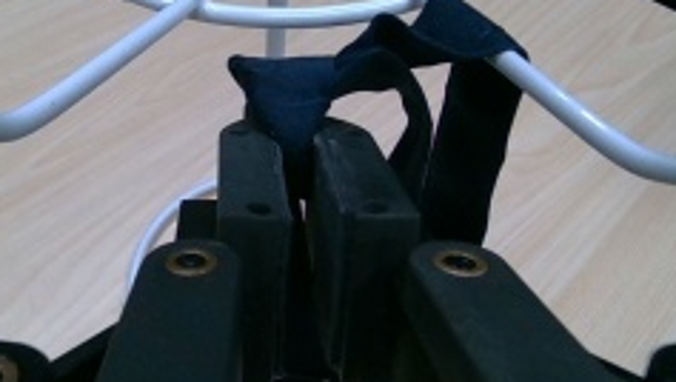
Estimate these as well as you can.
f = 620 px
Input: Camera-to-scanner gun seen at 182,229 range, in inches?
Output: No scanner gun in view, so I can't say.
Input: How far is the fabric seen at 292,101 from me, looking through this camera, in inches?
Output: Around 4.5 in.
